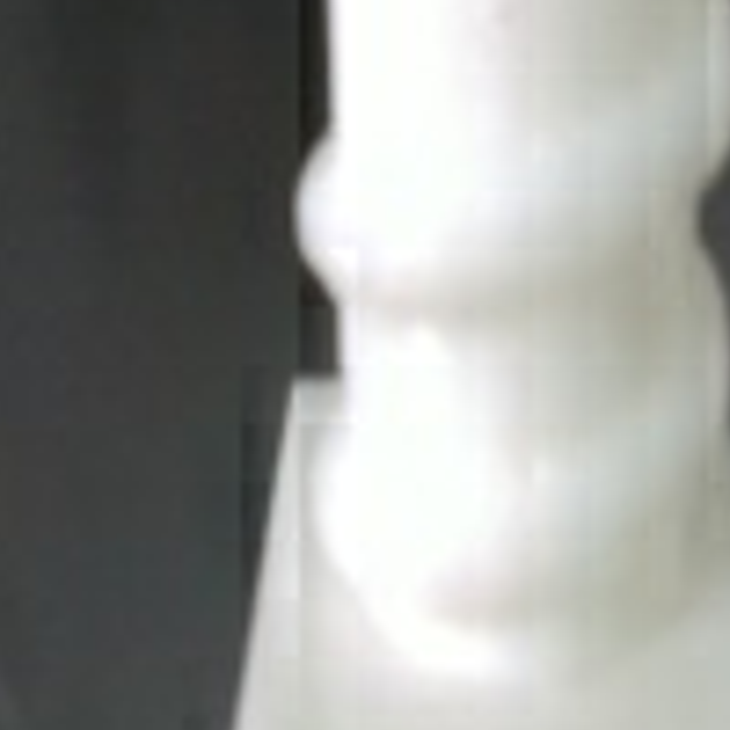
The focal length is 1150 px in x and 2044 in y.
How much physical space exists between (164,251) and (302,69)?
25mm

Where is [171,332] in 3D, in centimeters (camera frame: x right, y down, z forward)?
(-2.8, -0.3, 17.0)

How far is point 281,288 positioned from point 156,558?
31 mm

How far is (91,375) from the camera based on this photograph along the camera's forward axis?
0.172 m

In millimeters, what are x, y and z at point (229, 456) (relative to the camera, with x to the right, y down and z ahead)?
(-20, 8, 173)

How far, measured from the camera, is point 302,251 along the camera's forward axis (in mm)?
167

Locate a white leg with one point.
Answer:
(521, 558)

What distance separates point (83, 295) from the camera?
17.0 centimetres

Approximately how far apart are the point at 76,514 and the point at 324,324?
0.041m

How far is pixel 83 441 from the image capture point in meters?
0.173

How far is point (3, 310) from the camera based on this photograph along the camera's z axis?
0.171 metres

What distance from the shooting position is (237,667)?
0.179m

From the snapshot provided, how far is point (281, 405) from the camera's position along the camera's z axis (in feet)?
0.562

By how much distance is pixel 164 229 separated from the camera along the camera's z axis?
16.8cm
